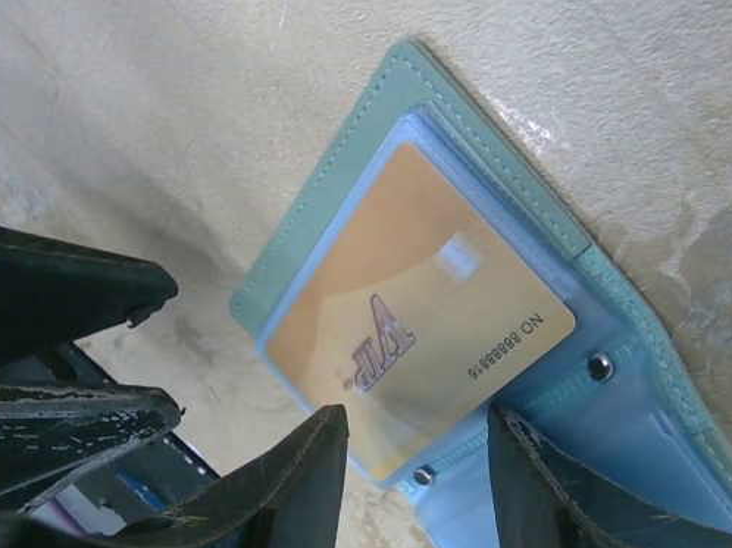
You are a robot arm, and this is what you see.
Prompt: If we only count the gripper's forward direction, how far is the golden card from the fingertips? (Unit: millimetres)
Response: 13 mm

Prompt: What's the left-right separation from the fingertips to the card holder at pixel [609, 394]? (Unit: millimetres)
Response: Right 42 mm

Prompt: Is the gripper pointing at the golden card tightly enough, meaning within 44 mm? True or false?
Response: True

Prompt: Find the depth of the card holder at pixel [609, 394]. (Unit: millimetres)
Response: 124 mm

